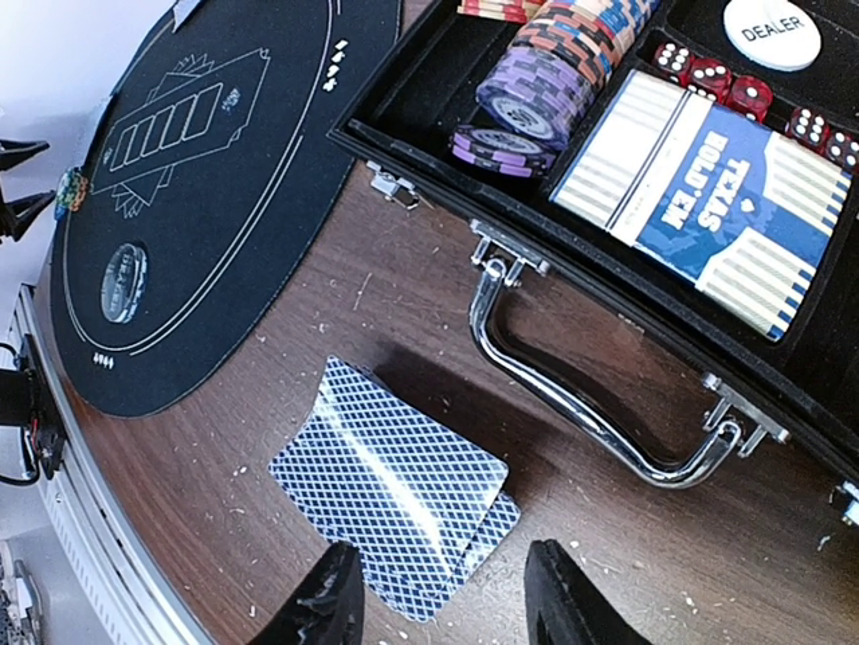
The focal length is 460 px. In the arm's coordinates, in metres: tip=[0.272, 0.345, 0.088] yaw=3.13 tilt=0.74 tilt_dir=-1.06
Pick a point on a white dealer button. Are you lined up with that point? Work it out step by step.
White dealer button: pixel (773, 32)
Where the gripper would land if lowered straight down: (513, 512)
Offset right in the image ≈ 0.134 m
Offset up in the image ≈ 0.182 m
Image right, in the arm's axes = (cos(yaw), sin(yaw)) = (cos(3.13), sin(3.13)) = (-1.000, 0.012)
Image up, in the arm's axes = (-sin(yaw), cos(yaw)) = (-0.012, -1.000)
Move = offset right × image right + offset up × image up = 0.134 × (-1.000, 0.012) + 0.182 × (-0.012, -1.000) = (-0.136, -0.180) m
New position = tip + move = (0.272, 0.345) + (-0.136, -0.180) = (0.136, 0.165) m
Length of the move = √((-0.136)² + (-0.180)²) = 0.226 m
Lined up (within 0.02 m)? 0.226 ≥ 0.02, so no
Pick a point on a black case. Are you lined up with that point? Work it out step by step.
Black case: pixel (458, 50)
Where the gripper would land if lowered straight down: (513, 512)
Offset right in the image ≈ -0.013 m
Offset up in the image ≈ 0.199 m
Image right, in the arm's axes = (cos(yaw), sin(yaw)) = (cos(3.13), sin(3.13)) = (-1.000, 0.012)
Image up, in the arm's axes = (-sin(yaw), cos(yaw)) = (-0.012, -1.000)
Move = offset right × image right + offset up × image up = -0.013 × (-1.000, 0.012) + 0.199 × (-0.012, -1.000) = (0.011, -0.199) m
New position = tip + move = (0.272, 0.345) + (0.011, -0.199) = (0.283, 0.146) m
Length of the move = √(0.011² + (-0.199)²) = 0.199 m
Lined up (within 0.02 m)? 0.199 ≥ 0.02, so no
